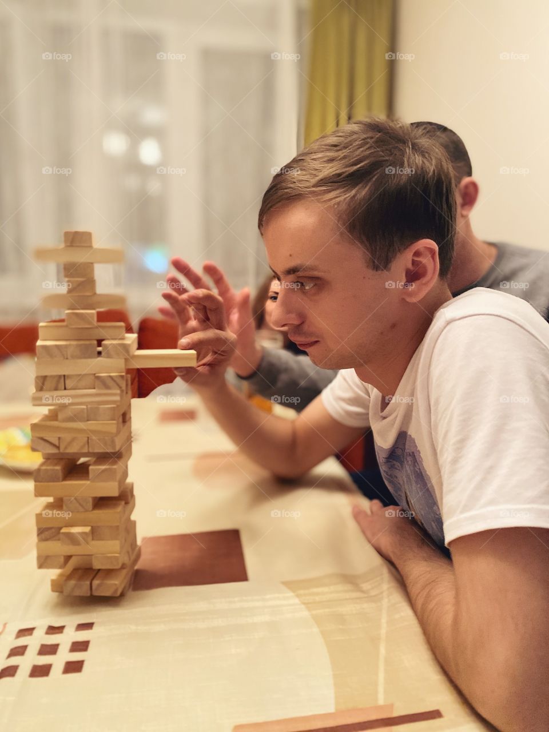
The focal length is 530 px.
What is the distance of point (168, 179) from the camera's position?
6.50 feet

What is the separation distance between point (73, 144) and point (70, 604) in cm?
176

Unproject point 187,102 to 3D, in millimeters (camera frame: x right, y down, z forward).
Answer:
(-304, -920, 1842)

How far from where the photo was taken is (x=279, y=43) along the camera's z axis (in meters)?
1.15

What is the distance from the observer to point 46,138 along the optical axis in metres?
1.96

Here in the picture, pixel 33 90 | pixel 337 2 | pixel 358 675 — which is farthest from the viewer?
pixel 33 90

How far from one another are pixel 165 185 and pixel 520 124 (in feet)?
4.91

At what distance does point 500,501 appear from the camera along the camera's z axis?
498 millimetres

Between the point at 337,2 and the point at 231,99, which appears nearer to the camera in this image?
the point at 337,2

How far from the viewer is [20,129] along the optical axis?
1.97 m

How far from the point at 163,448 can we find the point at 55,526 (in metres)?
0.55

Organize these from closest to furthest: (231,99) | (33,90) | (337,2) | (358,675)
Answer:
(358,675)
(337,2)
(231,99)
(33,90)

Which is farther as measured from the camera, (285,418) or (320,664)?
(285,418)

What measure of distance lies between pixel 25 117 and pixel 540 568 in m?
2.19

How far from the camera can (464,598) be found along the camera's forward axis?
1.74ft

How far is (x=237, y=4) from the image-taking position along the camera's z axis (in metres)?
1.36

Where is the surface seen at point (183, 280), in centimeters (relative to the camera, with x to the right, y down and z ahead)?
(-16, -15, 91)

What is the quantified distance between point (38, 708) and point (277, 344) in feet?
3.08

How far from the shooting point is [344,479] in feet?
3.60

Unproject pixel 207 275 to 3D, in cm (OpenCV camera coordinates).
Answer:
(-12, -17, 97)

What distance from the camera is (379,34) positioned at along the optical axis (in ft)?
2.87

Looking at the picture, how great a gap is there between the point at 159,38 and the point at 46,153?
64 cm

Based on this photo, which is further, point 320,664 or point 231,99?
point 231,99
